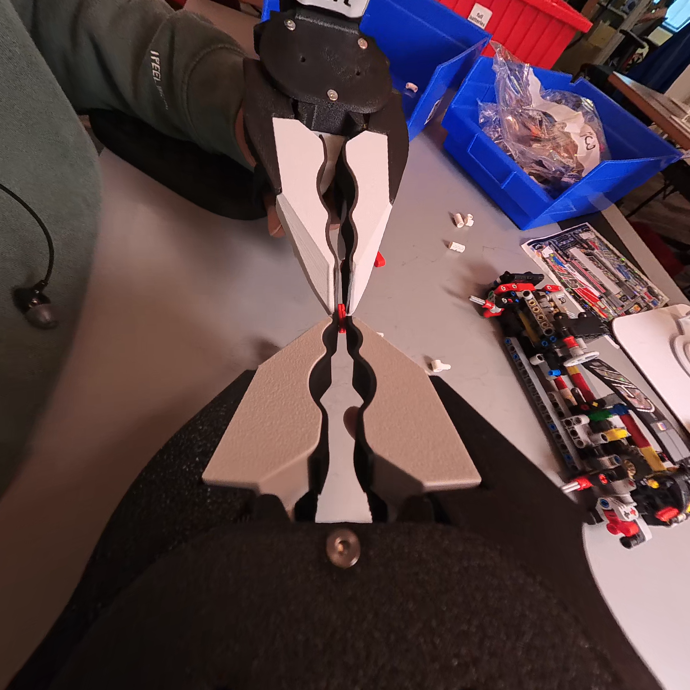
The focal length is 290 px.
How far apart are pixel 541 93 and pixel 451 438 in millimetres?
620

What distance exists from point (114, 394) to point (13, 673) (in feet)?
0.370

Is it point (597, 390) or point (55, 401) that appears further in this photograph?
point (597, 390)

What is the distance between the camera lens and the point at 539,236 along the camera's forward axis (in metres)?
0.400

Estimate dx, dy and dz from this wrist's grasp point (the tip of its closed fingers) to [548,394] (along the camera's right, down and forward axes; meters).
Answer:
(0.179, 0.057, 0.102)

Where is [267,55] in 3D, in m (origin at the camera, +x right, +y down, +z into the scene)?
(-0.039, -0.145, 0.145)

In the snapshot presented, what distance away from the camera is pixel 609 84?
1.798m

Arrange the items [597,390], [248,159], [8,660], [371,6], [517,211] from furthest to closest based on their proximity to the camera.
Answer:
[371,6], [517,211], [597,390], [248,159], [8,660]

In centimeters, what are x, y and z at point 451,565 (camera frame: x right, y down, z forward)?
(1.7, 3.6, 4.7)

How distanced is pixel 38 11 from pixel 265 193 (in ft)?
0.678

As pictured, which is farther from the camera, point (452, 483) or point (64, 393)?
point (64, 393)

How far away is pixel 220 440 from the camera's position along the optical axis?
0.238ft

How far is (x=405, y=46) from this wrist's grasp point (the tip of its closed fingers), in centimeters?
59.8

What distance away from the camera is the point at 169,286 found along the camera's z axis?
208 mm

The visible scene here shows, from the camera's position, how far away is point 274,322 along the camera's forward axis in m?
0.218

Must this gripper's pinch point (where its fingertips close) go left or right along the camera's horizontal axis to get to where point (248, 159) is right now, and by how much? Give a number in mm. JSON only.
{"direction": "left", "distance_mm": 77}

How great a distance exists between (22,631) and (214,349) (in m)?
0.144

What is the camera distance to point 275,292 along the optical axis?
232 millimetres

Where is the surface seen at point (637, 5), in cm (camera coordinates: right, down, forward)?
(358.3, -416.0, 354.8)

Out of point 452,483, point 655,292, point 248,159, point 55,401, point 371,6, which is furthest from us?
point 371,6

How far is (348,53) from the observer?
0.159m

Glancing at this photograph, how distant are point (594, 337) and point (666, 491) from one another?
0.119 meters

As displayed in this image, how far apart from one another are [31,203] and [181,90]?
13.6 centimetres

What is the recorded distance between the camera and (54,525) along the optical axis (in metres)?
0.135

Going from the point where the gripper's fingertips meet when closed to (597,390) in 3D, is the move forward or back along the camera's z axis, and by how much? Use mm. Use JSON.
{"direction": "forward", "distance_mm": 135}

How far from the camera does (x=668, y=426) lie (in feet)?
0.666

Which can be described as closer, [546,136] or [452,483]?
[452,483]
